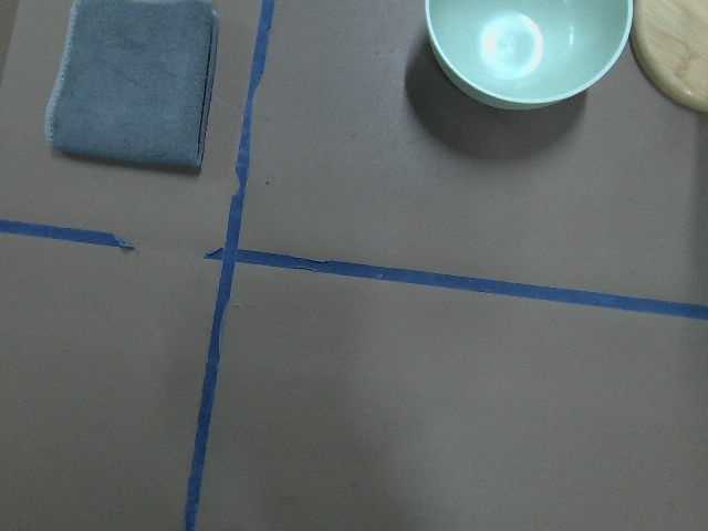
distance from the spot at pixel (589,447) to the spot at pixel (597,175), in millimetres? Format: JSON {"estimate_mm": 199}
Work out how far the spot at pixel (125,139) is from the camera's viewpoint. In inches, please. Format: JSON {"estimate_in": 14.9}
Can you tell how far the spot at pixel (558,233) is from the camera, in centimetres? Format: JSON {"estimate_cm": 37.8}
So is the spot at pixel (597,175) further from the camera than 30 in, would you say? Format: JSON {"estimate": false}
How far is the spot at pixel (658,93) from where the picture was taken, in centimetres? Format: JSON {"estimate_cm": 38.3}
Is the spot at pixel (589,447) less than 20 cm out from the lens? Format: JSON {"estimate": false}
